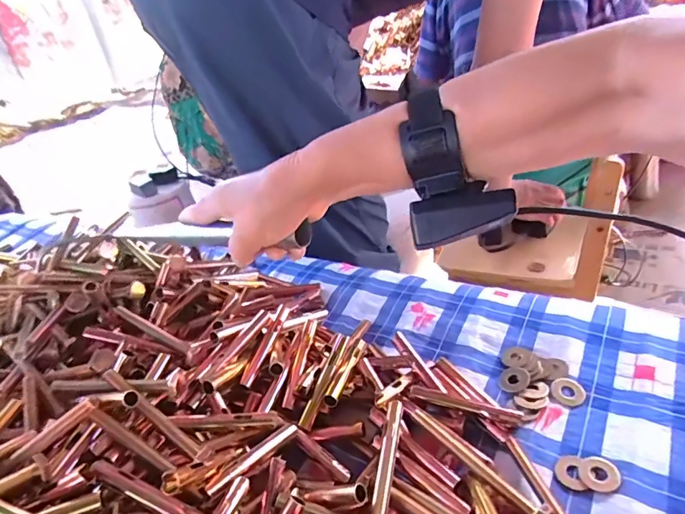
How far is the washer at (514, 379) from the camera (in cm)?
38.8
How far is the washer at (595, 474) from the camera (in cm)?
31.0
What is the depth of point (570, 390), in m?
0.369
